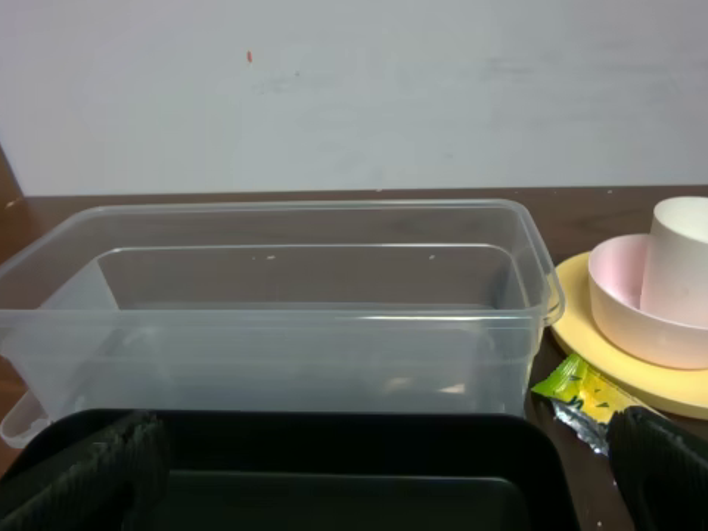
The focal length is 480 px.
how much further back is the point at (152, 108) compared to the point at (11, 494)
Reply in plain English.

Roughly 53.4 centimetres.

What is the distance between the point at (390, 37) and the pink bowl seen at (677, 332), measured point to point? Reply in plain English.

41.3 centimetres

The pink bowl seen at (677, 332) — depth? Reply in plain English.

Its depth is about 28.1 centimetres.

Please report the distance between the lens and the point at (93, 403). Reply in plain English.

29.4 centimetres or so.

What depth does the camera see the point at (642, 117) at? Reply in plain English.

Estimated at 52.8 centimetres.

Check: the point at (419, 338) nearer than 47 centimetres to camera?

Yes

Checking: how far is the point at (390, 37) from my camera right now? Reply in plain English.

It's 52.5 centimetres away.

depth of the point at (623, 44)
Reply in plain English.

Close to 49.4 centimetres.

